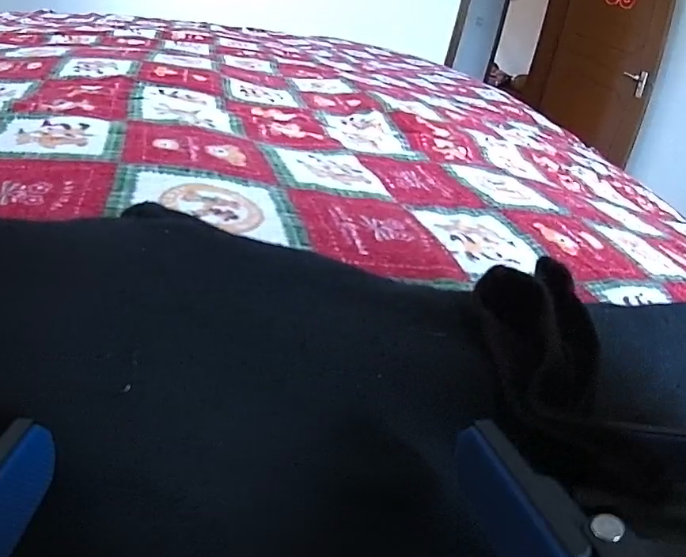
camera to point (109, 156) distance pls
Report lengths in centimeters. I'd say 24.9 cm.
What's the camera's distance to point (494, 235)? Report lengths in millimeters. It's roughly 314 mm from the lens.
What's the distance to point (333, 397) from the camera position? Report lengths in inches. Estimated at 5.3 in.
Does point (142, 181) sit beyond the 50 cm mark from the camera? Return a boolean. false
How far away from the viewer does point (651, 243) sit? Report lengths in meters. 0.419 m.
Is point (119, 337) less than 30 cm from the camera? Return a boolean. true
